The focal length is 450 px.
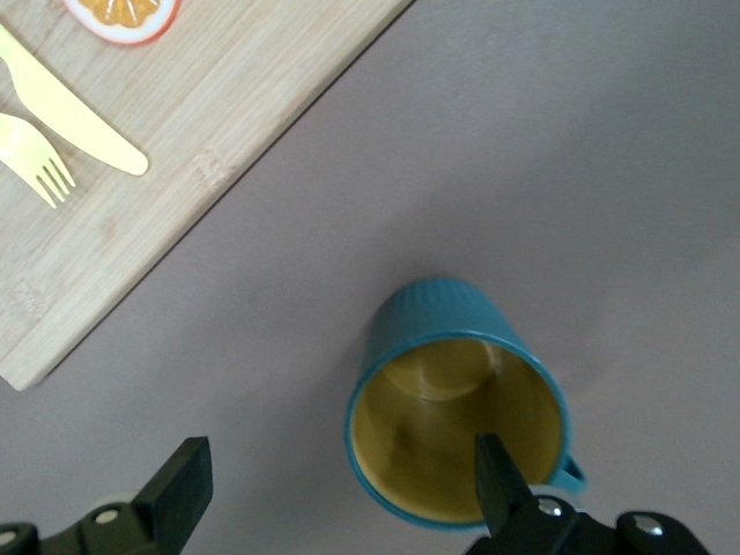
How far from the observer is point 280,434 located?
267 millimetres

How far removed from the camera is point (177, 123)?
21.5cm

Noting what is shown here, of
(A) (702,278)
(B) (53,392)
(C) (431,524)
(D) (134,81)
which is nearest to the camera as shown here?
(C) (431,524)

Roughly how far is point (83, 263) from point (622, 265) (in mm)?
286

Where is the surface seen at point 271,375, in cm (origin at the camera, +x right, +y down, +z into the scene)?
(-5.9, 5.6, 26.1)

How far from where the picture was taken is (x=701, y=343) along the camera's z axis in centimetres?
23.8

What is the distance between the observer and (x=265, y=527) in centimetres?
28.4

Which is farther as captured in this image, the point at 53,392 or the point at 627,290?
the point at 53,392

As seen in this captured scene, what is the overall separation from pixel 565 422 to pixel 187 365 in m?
0.205

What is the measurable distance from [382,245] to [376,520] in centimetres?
17.2

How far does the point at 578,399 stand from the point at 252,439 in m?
0.192

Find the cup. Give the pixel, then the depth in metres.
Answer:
[456,398], 0.244 metres

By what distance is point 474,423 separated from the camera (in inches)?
8.93

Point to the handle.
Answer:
[568,474]

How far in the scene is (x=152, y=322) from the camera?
257 mm

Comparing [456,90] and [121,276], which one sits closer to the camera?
[456,90]

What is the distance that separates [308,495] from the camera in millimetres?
275

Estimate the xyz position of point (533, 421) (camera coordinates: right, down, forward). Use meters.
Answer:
(0.071, 0.062, 0.196)

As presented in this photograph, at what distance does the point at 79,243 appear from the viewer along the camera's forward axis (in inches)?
9.21
